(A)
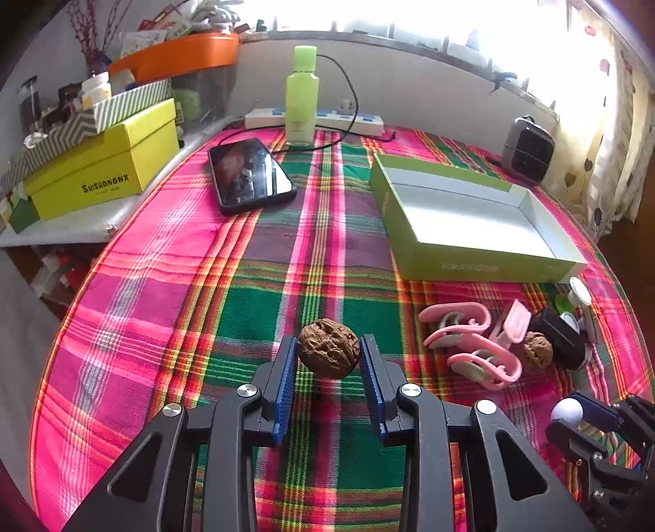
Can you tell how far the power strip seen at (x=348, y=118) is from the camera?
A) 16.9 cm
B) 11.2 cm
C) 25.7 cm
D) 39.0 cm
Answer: D) 39.0 cm
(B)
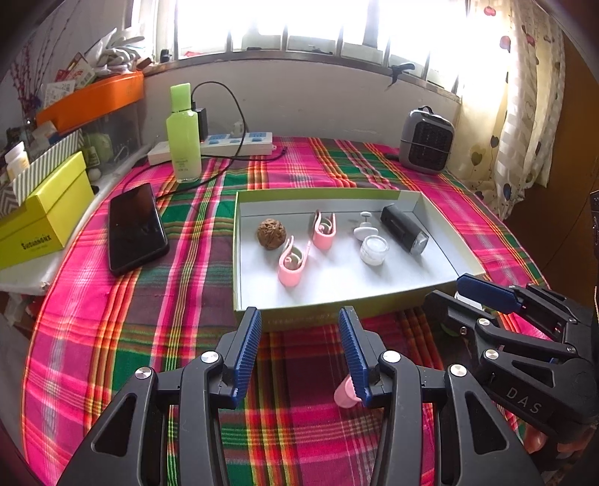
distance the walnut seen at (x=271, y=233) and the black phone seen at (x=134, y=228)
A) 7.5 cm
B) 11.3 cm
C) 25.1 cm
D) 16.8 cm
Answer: D) 16.8 cm
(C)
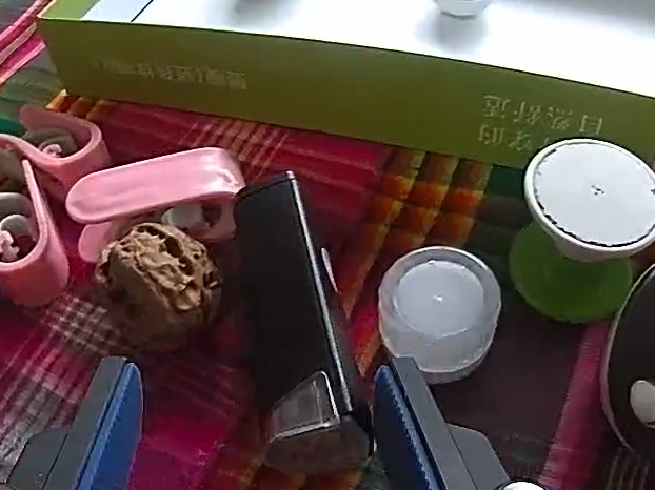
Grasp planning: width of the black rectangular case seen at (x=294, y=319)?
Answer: 1.9 cm
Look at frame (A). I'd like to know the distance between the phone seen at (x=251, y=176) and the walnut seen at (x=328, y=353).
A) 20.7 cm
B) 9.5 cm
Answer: A) 20.7 cm
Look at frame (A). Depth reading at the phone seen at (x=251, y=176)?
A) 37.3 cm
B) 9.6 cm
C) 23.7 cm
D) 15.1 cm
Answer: C) 23.7 cm
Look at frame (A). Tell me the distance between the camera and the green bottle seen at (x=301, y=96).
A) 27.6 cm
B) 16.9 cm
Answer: A) 27.6 cm
